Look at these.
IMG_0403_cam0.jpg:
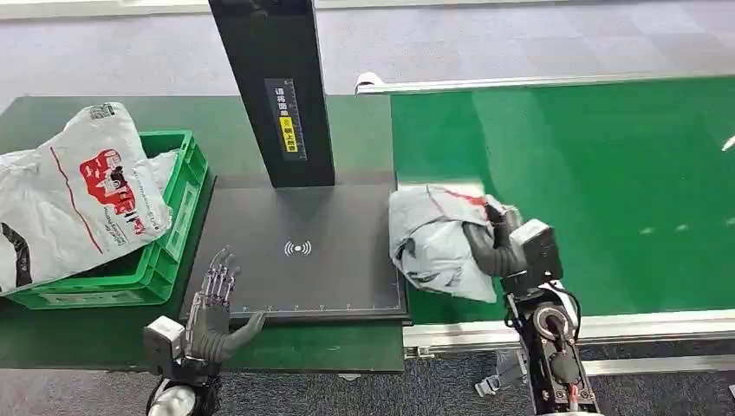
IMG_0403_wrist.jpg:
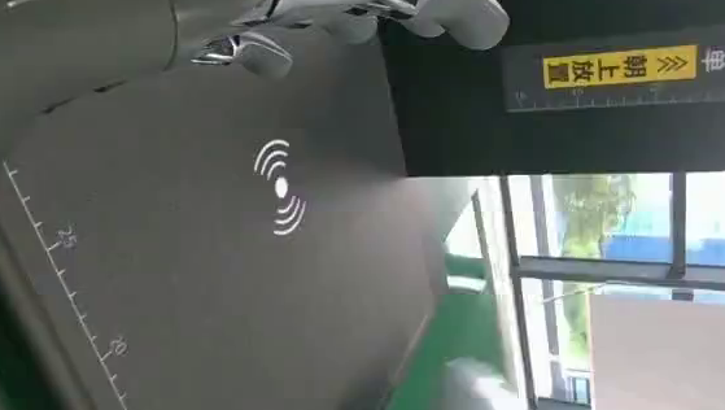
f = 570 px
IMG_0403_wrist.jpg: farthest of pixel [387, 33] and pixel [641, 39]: Pixel [387, 33]
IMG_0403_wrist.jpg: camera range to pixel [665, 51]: 34.2 centimetres
